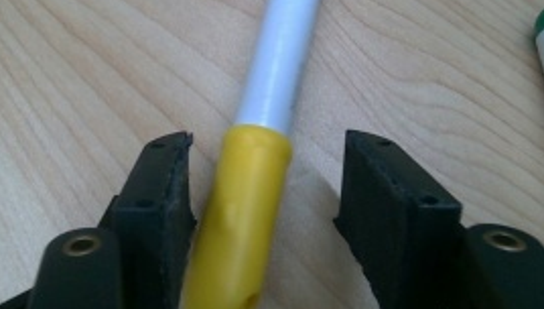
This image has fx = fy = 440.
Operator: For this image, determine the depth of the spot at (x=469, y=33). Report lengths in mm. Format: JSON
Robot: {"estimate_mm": 138}
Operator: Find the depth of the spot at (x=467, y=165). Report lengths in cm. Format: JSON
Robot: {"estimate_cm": 12.1}
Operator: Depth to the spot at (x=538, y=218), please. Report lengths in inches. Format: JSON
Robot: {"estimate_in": 4.6}
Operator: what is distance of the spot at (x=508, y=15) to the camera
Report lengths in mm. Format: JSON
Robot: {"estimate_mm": 142}
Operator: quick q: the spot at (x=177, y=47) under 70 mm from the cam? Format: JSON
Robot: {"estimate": false}
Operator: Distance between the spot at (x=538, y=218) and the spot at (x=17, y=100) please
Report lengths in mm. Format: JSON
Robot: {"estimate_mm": 141}
